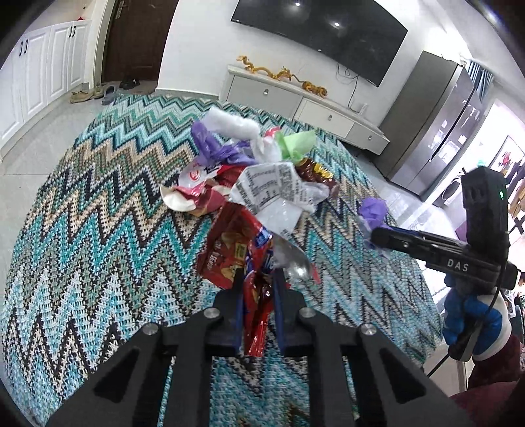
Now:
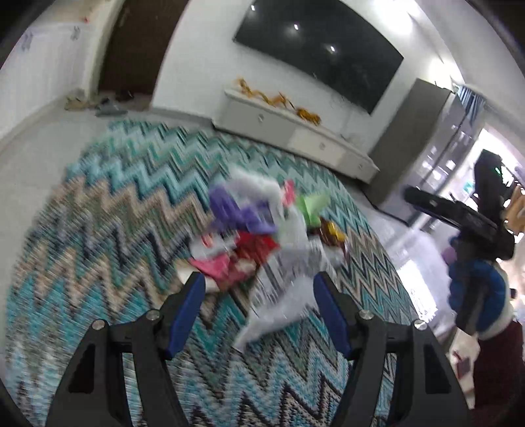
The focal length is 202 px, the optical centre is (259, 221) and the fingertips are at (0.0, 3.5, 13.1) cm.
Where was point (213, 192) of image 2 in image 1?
[195, 130]
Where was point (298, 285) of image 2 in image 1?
[272, 205]
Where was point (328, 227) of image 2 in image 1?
[314, 167]
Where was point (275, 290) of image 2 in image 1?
[248, 207]
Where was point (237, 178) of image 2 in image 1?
[216, 116]
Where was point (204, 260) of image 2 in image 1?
[187, 187]
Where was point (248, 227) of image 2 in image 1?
[228, 159]
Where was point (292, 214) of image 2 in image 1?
[267, 144]
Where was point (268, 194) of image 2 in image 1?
[247, 131]
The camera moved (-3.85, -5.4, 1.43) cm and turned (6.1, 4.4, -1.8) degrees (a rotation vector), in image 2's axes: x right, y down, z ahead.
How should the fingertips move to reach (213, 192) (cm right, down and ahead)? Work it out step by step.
Same point in image 1: (195, 130)
Lens distortion: too large to triangulate
Depth ≈ 17.5 cm
Right of the camera = (x − centre x) × depth / focal length = (213 − 259) × 17.5 / 202 = -4.0 cm
Down from the camera = (y − centre y) × depth / focal length = (192 − 221) × 17.5 / 202 = -2.5 cm
From the fingertips = (right, down, depth) − fingertips = (-4.0, -2.5, 17.5) − (0.0, 3.5, 13.1) = (-4.0, -6.0, 4.4) cm
Is that point where the fingertips would close? no
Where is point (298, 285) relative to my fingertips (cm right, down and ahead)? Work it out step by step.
Same point in image 1: (272, 205)
Lens distortion: small
With the camera's turn undone = (272, 205) rotated by (-6.1, -4.4, 1.8) degrees = (257, 227)
Disparity in y = 227 − 285 = -58 px
Pixels from centre = 227 − 221 = 6 px
Depth = (focal length × move down − pixels from centre × move ahead) / disparity = (202 × (-5.4) − 6 × 1.43) / (-58) = (-1090.8 − 8.58) / (-58) = -1099.38 / (-58) = 19.0 cm
Right of the camera ≈ 3.8 cm
Down from the camera ≈ 6.3 cm
From the fingertips = (right, down, depth) − fingertips = (3.8, 6.3, 19.0) − (0.0, 3.5, 13.1) = (3.8, 2.8, 5.9) cm
Is that point where the fingertips would close? no
